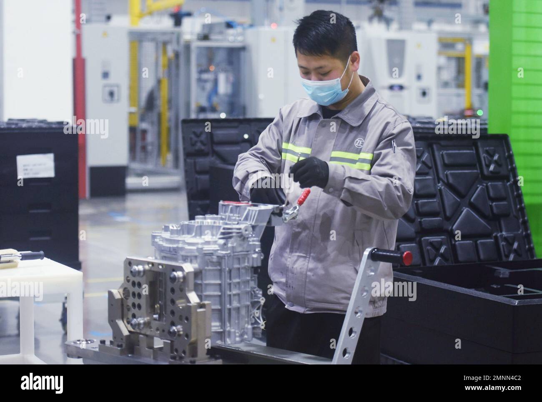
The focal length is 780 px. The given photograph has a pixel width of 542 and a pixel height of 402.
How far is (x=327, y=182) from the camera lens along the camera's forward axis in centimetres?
190

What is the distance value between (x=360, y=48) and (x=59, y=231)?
6950 mm

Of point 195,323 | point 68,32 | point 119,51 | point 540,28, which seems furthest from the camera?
point 119,51

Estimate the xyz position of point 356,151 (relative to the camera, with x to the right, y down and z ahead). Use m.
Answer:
(0.23, -0.14, 2.13)

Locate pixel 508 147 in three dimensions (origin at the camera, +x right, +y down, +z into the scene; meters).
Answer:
(1.32, -0.30, 4.38)

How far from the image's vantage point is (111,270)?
6391 millimetres

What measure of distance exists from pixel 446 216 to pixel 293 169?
96.9 inches

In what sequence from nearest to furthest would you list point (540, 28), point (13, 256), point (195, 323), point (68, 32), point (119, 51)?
point (195, 323) → point (13, 256) → point (540, 28) → point (68, 32) → point (119, 51)

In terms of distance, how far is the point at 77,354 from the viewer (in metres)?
1.99

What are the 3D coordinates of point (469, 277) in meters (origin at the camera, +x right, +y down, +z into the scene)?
(0.96, 0.37, 3.79)

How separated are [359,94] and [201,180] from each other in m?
2.81

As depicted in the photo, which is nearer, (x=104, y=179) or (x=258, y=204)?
(x=258, y=204)

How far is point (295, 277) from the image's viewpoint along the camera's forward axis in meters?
2.19

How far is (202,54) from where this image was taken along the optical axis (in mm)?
11531

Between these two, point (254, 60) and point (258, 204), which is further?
point (254, 60)

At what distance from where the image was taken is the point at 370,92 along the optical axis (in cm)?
220

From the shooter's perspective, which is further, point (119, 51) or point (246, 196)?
point (119, 51)

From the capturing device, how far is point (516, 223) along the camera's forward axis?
4.30 m

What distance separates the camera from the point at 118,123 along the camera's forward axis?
35.1 feet

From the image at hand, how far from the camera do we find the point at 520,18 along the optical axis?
173 inches

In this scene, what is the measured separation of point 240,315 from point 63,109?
5733 millimetres

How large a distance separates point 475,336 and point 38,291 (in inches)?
63.9

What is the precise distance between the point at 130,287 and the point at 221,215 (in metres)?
0.29
